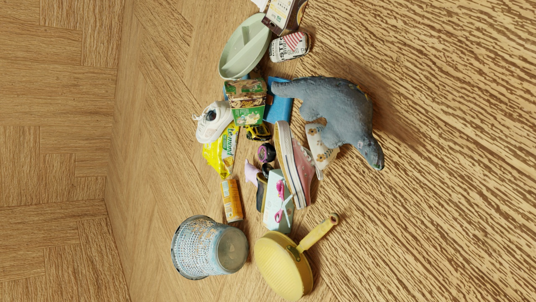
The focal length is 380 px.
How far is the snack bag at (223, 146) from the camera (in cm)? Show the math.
Edge pixels: (203, 157), (240, 127)
Physical size across the view ≈ 16.9 cm
Apparent size = √((240 − 203)² + (157 − 127)²) = 48 px
Distance from the camera = focal length × physical size / apparent size = 380 × 16.9 / 48 = 133.8 cm
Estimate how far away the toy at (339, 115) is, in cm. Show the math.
Edge pixels: (295, 78), (383, 168)
Physical size across the view ≈ 27.4 cm
Apparent size = √((383 − 295)² + (168 − 78)²) = 126 px
Distance from the camera = focal length × physical size / apparent size = 380 × 27.4 / 126 = 82.6 cm
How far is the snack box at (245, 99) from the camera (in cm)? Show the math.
Edge pixels: (244, 79), (244, 125)
Physical size across the view ≈ 13.3 cm
Apparent size = 125 − 79 = 46 px
Distance from the camera = focal length × physical size / apparent size = 380 × 13.3 / 46 = 109.9 cm
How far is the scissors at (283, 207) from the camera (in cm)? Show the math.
Edge pixels: (281, 179), (279, 222)
Physical size across the view ≈ 11.3 cm
Apparent size = √((281 − 279)² + (222 − 179)²) = 43 px
Distance from the camera = focal length × physical size / apparent size = 380 × 11.3 / 43 = 99.9 cm
